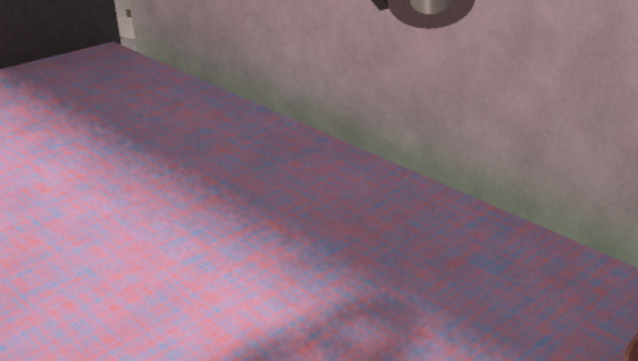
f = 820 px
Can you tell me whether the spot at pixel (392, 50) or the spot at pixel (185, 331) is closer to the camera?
The spot at pixel (185, 331).
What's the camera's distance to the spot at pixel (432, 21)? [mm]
631 millimeters.
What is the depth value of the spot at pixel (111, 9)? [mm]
1262 millimeters.
